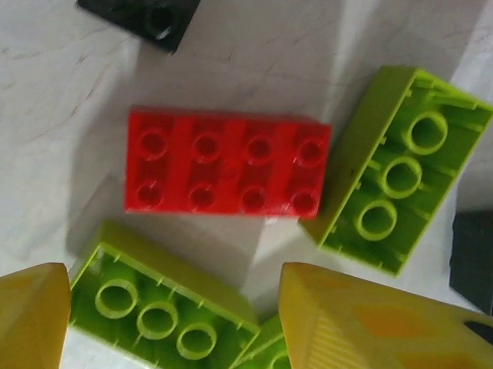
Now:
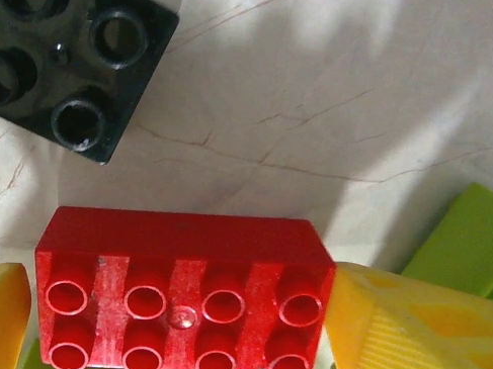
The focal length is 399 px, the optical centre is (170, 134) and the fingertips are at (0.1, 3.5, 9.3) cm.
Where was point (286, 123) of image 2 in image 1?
[283, 44]
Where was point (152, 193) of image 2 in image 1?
[195, 97]
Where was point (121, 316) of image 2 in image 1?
[187, 164]
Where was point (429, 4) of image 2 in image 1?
out of view
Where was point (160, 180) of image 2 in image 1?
[200, 87]
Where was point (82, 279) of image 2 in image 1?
[163, 132]
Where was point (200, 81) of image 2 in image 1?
[227, 14]
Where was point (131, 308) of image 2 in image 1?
[195, 154]
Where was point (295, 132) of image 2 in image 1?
[289, 50]
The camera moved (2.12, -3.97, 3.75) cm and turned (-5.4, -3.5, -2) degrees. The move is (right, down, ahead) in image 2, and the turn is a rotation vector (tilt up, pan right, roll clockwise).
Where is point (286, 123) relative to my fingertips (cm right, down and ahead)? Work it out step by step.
Match in image 1: (283, 44)
Lens distortion: small
Corrected for the turn = (283, 44) rotated by (5.4, 3.5, 2) degrees = (317, 6)
Shift in y = 6 - 123 = -117 px
Pixels from centre = 6 - 134 = -128 px
Depth = (focal length * move down - pixels from centre * move ahead) / shift = (399 * (-3.97) - (-128) * 3.75) / (-117) = (-1584.03 - (-480)) / (-117) = -1104.03 / (-117) = 9.4 cm
Right of the camera = (x - centre x) * depth / focal length = (286 - 170) * 9.4 / 399 = 2.7 cm
Down from the camera = (y - centre y) * depth / focal length = (123 - 134) * 9.4 / 399 = -0.3 cm
Offset = (right, down, depth) - fingertips = (2.7, -0.3, 9.4) - (0.1, 3.5, 9.3) = (2.6, -3.8, 0.1) cm
Between the fingers? no
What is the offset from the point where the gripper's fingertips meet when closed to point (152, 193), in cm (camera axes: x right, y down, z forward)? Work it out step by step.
Match in image 1: (195, 97)
Lens distortion: small
Corrected for the turn = (195, 97) rotated by (5.4, 3.5, 2) degrees = (222, 60)
Shift in y = 60 - 193 = -133 px
Pixels from centre = 60 - 134 = -74 px
Depth = (focal length * move down - pixels from centre * move ahead) / shift = (399 * (-3.97) - (-74) * 3.75) / (-133) = (-1584.03 - (-277.5)) / (-133) = -1306.53 / (-133) = 9.8 cm
Right of the camera = (x - centre x) * depth / focal length = (152 - 170) * 9.8 / 399 = -0.4 cm
Down from the camera = (y - centre y) * depth / focal length = (193 - 134) * 9.8 / 399 = 1.4 cm
Offset = (right, down, depth) - fingertips = (-0.4, 1.4, 9.8) - (0.1, 3.5, 9.3) = (-0.5, -2.1, 0.5) cm
Between the fingers? maybe
